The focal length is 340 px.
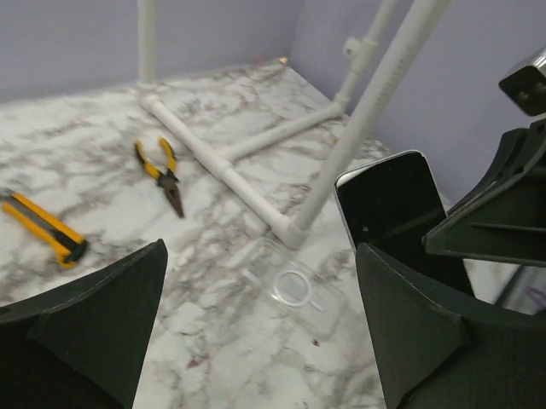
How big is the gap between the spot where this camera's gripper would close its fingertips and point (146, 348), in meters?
0.059

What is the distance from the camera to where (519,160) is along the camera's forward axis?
21.8 centimetres

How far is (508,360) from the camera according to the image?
0.173 ft

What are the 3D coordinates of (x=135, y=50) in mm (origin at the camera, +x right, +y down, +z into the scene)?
(-263, -296, 620)

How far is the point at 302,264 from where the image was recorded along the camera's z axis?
487 millimetres

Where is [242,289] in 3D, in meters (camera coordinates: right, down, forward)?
(-0.044, 0.106, 0.440)

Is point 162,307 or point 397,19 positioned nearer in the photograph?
point 162,307

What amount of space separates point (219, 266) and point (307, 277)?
0.125 meters

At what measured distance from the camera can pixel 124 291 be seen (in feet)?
0.352

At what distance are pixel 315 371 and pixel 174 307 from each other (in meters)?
0.185

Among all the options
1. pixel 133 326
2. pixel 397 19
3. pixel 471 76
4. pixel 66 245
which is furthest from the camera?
pixel 397 19

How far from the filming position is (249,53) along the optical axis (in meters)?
0.817

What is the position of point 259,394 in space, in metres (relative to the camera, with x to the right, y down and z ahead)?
(-0.018, 0.204, 0.364)

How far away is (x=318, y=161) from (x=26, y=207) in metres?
0.472

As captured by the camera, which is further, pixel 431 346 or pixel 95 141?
pixel 95 141

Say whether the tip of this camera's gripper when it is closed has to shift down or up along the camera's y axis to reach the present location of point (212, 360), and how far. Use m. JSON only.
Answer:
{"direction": "down", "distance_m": 0.152}

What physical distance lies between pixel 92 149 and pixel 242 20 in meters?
0.442

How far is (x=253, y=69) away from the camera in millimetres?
822

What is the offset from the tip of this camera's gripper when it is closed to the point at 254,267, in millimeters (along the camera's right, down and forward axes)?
(-23, 62, 316)

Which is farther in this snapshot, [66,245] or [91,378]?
[66,245]

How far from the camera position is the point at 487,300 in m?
0.534

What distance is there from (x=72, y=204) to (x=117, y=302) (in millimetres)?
423

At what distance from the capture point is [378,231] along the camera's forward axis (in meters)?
0.236

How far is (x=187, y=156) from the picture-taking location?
569 mm

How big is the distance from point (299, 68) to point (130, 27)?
0.450 meters

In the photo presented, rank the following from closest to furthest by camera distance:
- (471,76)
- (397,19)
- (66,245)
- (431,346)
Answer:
1. (431,346)
2. (66,245)
3. (471,76)
4. (397,19)

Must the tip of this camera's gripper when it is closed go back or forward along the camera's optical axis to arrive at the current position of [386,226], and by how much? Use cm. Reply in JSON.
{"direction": "forward", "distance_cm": 8.6}
